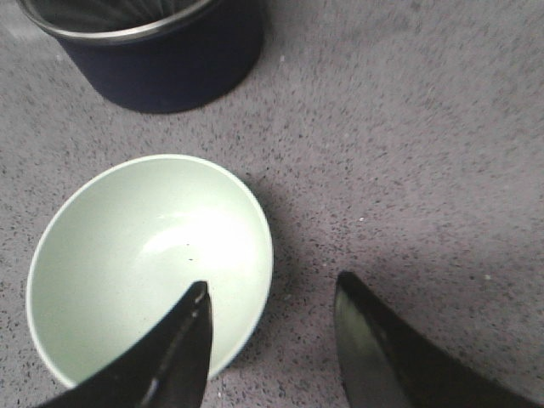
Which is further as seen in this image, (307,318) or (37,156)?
(37,156)

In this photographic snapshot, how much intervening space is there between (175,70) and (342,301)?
0.239m

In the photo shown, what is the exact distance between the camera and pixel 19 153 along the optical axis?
34.3 cm

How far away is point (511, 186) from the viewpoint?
0.918ft

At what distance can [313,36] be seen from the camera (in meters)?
0.361

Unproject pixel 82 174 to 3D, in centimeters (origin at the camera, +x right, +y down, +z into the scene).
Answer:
(-14.5, -1.5, 32.7)

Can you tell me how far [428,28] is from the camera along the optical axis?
1.144ft

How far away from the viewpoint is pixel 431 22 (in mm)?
351

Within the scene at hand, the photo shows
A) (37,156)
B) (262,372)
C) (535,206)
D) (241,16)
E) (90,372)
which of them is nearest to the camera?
(90,372)

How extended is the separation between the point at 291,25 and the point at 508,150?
0.204 metres

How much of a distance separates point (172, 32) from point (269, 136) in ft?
0.331

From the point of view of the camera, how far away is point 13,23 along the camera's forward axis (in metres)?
0.418

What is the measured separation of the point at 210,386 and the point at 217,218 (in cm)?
10.4

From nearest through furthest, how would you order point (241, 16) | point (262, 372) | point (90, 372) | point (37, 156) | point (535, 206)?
1. point (90, 372)
2. point (262, 372)
3. point (535, 206)
4. point (241, 16)
5. point (37, 156)

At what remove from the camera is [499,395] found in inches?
2.38

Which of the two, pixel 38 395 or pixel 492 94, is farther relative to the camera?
pixel 492 94

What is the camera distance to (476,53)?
0.331m

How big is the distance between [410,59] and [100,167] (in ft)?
0.849

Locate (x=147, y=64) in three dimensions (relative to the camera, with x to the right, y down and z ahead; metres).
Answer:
(-0.083, -0.088, 0.285)

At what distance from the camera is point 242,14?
30.5 centimetres

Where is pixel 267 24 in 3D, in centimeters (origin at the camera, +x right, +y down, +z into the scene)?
(-0.2, -15.1, 37.5)

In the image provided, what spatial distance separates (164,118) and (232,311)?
171 mm

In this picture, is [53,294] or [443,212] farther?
[443,212]
